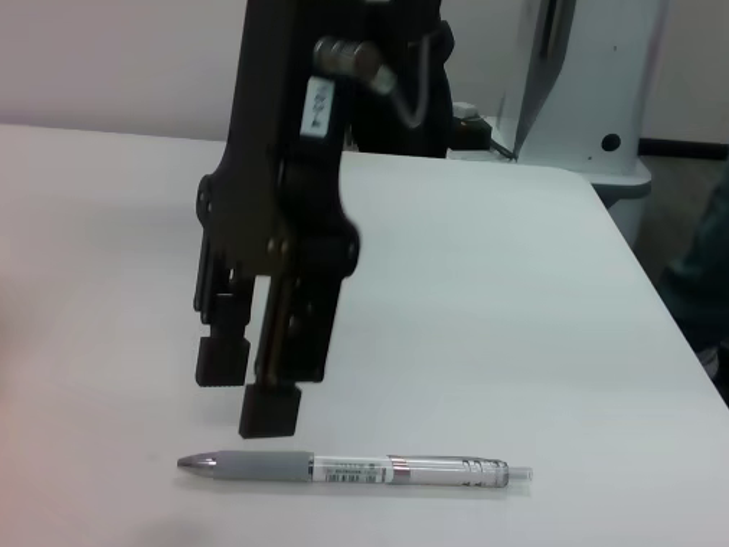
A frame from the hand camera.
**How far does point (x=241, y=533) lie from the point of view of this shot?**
Roughly 34.7 centimetres.

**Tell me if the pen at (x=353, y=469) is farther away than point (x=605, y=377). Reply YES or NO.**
NO

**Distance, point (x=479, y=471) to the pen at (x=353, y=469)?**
~5.5 centimetres

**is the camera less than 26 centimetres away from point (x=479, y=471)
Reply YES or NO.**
NO

